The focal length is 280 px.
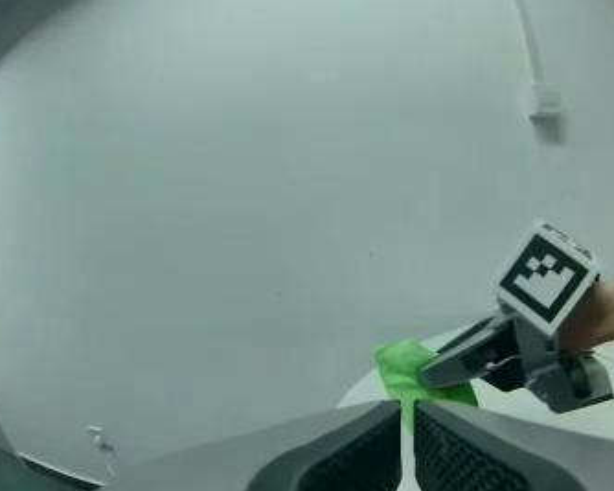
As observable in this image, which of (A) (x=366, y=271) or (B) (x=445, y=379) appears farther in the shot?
(A) (x=366, y=271)

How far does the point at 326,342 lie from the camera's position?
2.397ft

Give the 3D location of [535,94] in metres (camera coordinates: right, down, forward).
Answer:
(0.565, -0.422, 0.511)

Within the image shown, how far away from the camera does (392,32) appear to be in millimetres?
626

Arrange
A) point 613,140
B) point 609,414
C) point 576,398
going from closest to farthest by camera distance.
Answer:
point 576,398 → point 609,414 → point 613,140

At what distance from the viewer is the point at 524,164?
571mm

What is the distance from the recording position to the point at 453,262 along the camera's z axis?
0.639 meters

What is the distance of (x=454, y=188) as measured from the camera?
624 mm

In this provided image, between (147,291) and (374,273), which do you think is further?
(147,291)

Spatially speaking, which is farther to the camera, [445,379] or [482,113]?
[482,113]

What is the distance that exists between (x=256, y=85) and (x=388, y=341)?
2.538ft

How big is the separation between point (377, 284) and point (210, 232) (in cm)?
46.7

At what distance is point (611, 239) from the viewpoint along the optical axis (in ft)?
1.671

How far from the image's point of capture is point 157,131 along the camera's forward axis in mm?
798

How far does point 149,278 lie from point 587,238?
1.317 meters

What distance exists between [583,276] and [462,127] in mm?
611

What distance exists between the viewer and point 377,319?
694 millimetres

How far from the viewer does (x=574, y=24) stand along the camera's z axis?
1.552ft

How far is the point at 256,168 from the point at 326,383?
24.10 inches

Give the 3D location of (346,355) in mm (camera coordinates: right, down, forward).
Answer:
(96, 301, 721)

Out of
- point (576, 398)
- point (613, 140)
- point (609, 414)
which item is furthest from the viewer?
point (613, 140)

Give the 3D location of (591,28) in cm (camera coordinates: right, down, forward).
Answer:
(84.3, -76.5, 45.5)

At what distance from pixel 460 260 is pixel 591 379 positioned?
20.96 inches
